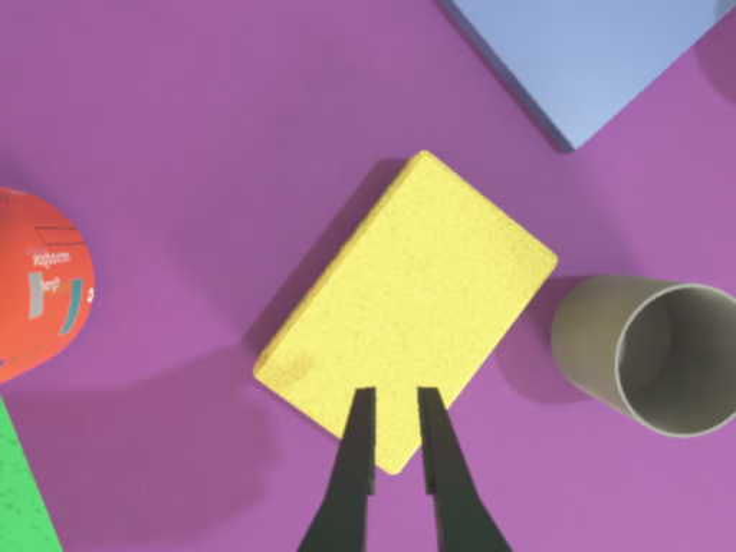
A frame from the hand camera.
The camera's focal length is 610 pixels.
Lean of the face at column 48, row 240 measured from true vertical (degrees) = 0
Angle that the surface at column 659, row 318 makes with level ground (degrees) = 1
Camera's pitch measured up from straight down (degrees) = 7
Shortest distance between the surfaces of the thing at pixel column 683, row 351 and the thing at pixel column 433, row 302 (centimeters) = 1.9
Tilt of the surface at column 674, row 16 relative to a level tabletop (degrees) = 0
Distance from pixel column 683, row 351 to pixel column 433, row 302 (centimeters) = 10.5
